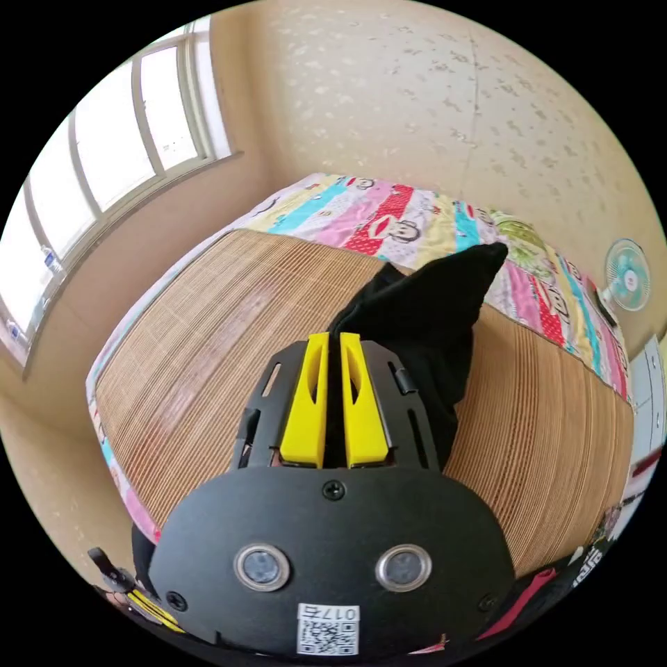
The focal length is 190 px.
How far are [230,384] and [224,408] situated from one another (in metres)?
0.049

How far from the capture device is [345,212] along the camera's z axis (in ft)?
2.207

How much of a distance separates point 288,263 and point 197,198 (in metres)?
0.932

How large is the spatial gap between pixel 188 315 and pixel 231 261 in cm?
22.6

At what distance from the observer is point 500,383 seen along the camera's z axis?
306 mm

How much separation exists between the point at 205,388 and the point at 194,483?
7.55 inches

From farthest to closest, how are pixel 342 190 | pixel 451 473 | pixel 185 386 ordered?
pixel 342 190 → pixel 185 386 → pixel 451 473

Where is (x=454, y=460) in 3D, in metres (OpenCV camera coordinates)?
(0.206, 0.201, 0.248)

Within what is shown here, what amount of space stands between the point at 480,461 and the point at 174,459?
57.4cm

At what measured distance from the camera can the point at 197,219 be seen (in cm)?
85.3

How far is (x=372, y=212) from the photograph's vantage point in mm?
669

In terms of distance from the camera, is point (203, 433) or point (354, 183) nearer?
point (203, 433)

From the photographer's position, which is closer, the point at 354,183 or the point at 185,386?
the point at 185,386

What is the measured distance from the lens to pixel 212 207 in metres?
0.892

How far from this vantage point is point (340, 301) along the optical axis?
43.4cm

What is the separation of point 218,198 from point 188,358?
111.1cm

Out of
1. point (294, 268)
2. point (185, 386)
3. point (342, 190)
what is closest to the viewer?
point (185, 386)

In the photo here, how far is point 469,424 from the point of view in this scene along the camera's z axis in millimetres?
276

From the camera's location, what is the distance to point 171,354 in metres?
0.389

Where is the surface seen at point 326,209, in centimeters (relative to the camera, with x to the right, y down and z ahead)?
(-2.0, -53.9, 70.1)

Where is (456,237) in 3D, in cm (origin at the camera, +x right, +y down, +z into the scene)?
(46.3, -37.6, 56.9)

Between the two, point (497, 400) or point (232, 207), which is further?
point (232, 207)

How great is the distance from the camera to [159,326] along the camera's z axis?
1.446 feet
